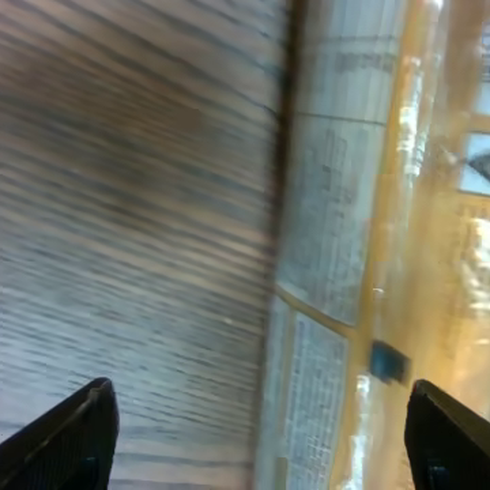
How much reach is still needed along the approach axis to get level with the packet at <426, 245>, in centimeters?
The packet at <426, 245>: 4.1 cm.
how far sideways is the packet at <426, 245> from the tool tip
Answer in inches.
Estimate: 1.8 in to the right.
